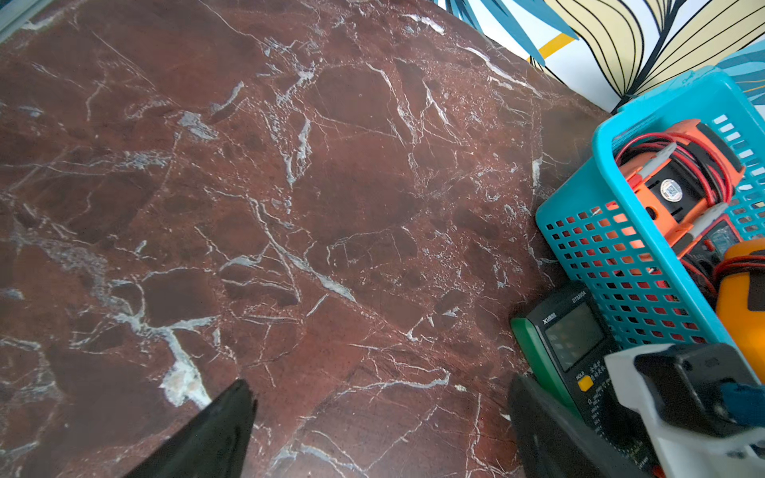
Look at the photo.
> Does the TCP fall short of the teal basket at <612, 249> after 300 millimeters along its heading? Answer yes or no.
no
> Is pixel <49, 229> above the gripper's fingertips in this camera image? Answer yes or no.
Yes.
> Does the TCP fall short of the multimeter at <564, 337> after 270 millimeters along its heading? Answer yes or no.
no
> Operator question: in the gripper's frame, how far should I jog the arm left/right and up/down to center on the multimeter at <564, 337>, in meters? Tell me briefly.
Go 0.160 meters right and 0.092 meters down.
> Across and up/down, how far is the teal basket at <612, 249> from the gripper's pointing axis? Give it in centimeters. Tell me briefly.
The gripper should go 19.1 centimeters right and 2.1 centimeters down.
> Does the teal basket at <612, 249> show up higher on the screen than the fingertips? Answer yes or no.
Yes.
